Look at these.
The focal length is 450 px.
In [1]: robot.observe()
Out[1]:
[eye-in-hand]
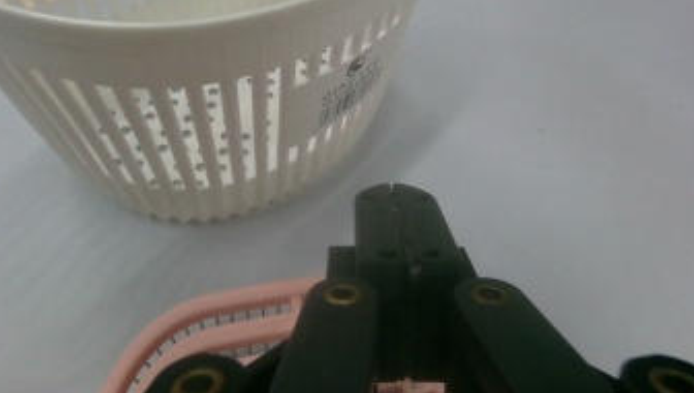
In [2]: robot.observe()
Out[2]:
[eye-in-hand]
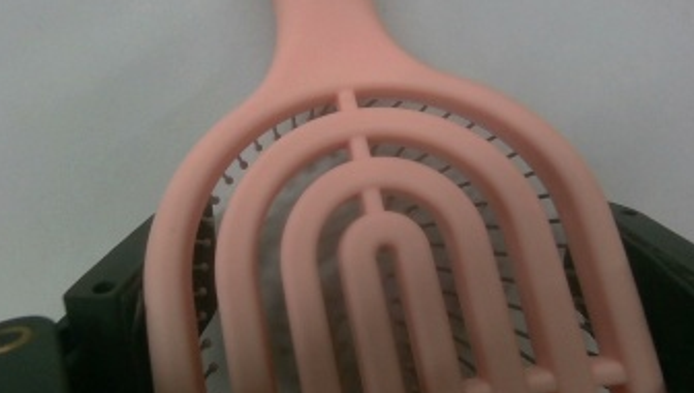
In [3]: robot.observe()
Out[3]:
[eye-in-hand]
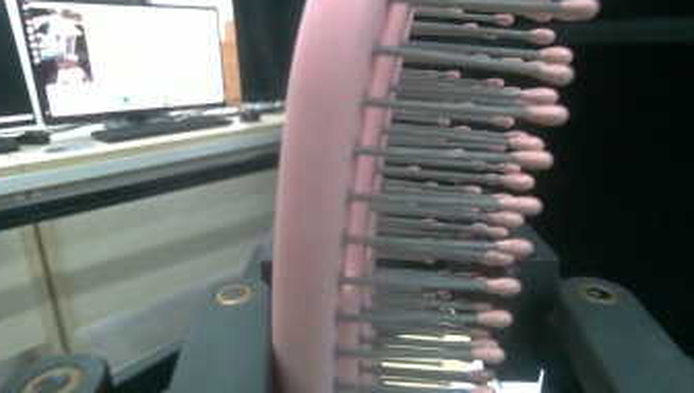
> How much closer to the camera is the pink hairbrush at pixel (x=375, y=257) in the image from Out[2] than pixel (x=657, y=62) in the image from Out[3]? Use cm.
85.2cm.
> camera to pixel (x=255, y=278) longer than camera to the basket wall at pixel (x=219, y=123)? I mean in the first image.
Yes.
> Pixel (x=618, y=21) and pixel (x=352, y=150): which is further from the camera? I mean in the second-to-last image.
Pixel (x=618, y=21).
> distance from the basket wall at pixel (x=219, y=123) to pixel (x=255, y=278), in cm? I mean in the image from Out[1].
Approximately 6.6cm.
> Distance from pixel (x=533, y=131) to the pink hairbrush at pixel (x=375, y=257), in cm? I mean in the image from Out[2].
Approximately 3.2cm.
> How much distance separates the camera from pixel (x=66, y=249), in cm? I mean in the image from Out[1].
Approximately 16.6cm.
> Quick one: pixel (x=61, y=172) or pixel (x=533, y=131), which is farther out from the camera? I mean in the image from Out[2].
Pixel (x=61, y=172).
